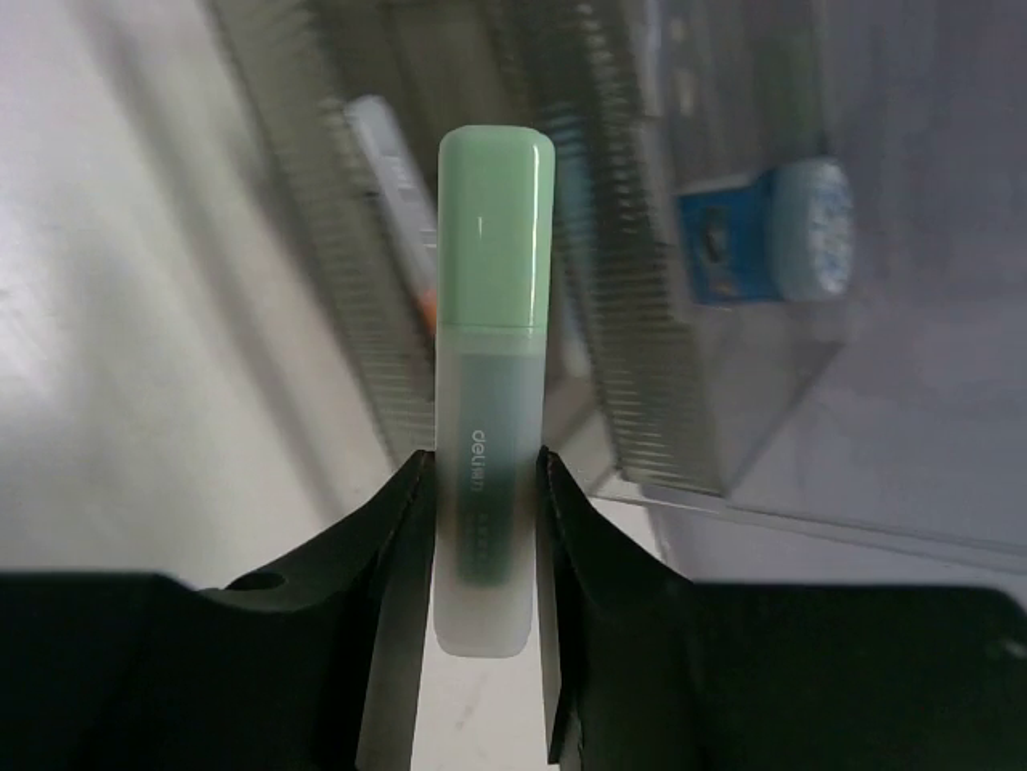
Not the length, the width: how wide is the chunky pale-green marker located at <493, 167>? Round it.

0.02m.

